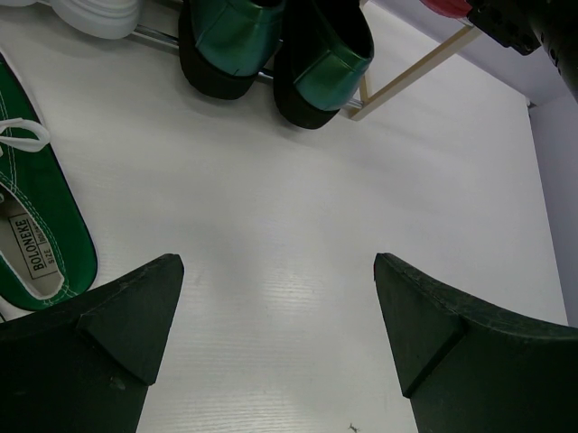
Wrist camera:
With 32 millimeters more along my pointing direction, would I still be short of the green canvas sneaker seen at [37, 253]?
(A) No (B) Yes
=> (B) Yes
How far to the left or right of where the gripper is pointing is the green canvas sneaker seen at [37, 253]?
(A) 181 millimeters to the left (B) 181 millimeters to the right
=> (A) 181 millimeters to the left
